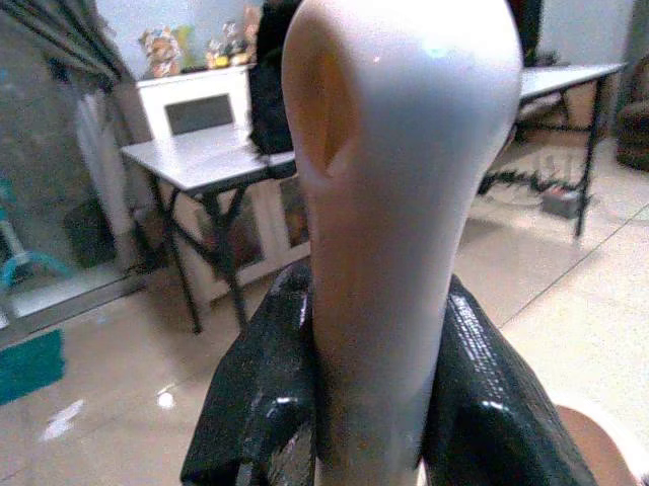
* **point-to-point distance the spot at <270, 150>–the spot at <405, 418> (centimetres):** 80.3
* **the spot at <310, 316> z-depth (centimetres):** 6.7
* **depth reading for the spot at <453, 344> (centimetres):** 6.4
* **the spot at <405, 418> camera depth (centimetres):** 6.4
